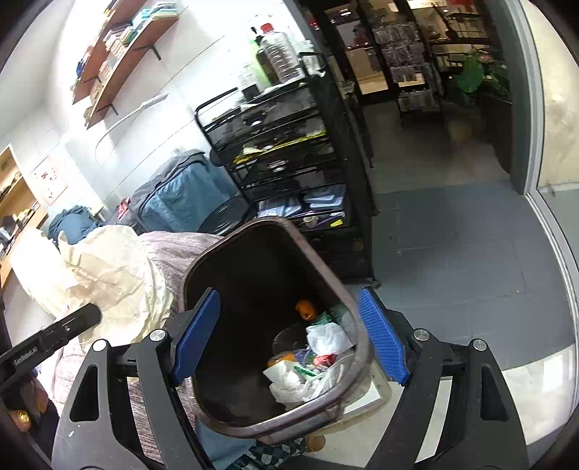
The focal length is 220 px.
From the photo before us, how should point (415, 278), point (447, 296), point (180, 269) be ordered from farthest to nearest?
1. point (415, 278)
2. point (447, 296)
3. point (180, 269)

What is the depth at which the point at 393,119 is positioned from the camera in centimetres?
219.2

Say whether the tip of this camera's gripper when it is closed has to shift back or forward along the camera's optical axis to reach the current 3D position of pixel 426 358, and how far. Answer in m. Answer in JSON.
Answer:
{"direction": "back", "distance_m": 0.072}

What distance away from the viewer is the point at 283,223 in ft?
1.092

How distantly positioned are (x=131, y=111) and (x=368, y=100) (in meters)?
3.408

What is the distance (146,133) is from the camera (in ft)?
3.998

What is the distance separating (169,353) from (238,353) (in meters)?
0.342

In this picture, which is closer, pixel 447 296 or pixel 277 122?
pixel 277 122

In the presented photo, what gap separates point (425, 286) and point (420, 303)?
80 millimetres

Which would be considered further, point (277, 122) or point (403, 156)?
point (403, 156)

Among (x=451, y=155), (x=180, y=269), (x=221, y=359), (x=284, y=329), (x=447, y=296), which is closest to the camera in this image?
(x=221, y=359)

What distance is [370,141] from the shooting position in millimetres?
1888

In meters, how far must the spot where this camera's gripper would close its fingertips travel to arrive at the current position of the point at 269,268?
0.291

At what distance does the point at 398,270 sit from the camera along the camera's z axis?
0.886 meters

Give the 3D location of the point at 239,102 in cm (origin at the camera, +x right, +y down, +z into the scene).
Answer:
(-14.6, -37.0, 53.6)

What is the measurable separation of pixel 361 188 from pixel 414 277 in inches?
17.20

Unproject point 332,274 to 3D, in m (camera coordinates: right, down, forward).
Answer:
(0.045, 0.044, 0.235)

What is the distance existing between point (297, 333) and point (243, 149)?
1.680 feet

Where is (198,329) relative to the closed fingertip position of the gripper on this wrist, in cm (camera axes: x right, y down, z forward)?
(-4.1, 0.5, -4.5)

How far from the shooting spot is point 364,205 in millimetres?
816

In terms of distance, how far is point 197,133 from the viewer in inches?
44.76

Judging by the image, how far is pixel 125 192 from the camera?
6.026 feet

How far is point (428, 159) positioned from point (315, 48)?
4.007 feet

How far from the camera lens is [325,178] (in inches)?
24.02

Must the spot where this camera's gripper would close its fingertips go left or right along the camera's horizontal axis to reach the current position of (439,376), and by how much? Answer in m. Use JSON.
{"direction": "right", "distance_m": 0.046}

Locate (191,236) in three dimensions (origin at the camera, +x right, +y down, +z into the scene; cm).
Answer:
(-21.8, 0.6, 45.4)
